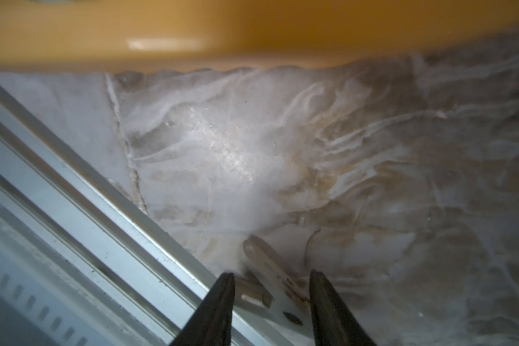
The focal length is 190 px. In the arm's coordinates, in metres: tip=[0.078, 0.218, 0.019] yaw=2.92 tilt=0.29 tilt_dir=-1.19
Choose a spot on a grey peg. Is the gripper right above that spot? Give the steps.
Grey peg: pixel (260, 254)
Going straight down, the gripper lands at: (274, 282)
Gap right in the image ≈ -0.007 m
Gap up in the image ≈ 0.010 m
Image right, in the arm's axes = (cos(yaw), sin(yaw)) = (cos(2.92), sin(2.92)) = (-0.976, 0.220)
Image up, in the arm's axes = (-sin(yaw), cos(yaw)) = (-0.220, -0.976)
Move = gap right × image right + gap up × image up = -0.007 × (-0.976, 0.220) + 0.010 × (-0.220, -0.976) = (0.005, -0.011) m
Goal = tip + move = (0.078, 0.218) + (0.005, -0.011) = (0.083, 0.207) m
Length of the move = √(0.005² + (-0.011)²) = 0.012 m
Lined up (within 0.02 m)? 0.012 < 0.02, so yes
